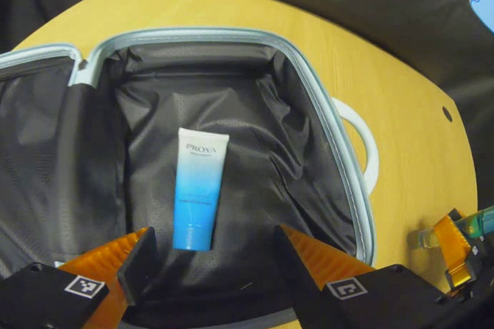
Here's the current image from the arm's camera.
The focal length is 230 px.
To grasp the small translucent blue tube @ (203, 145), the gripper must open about 3.8 centimetres.
